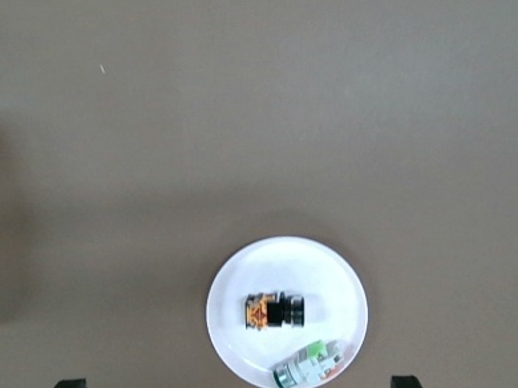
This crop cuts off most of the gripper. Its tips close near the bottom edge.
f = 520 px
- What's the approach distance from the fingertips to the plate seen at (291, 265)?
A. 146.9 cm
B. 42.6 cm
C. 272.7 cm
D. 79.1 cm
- B
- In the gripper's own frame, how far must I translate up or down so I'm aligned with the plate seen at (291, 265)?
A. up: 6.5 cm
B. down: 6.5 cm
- B
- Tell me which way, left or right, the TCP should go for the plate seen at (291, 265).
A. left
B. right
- B
